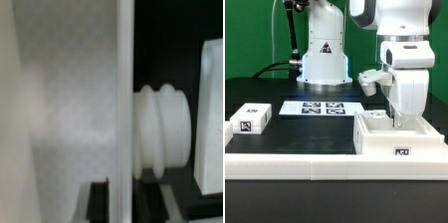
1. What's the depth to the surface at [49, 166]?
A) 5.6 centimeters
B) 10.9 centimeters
B
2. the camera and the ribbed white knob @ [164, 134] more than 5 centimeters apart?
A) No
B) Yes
B
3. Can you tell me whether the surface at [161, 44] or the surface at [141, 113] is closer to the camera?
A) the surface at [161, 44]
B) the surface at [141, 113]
B
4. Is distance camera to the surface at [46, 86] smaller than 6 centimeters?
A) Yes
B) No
B
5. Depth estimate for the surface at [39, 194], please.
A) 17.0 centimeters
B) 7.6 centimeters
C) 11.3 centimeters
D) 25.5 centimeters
C
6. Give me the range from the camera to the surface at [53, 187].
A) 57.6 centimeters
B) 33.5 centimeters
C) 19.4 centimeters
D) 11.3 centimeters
D
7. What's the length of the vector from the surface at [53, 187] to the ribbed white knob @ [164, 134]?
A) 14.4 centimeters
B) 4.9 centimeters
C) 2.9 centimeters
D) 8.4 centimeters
D
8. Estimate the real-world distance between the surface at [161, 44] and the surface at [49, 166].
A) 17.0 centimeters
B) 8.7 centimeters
B
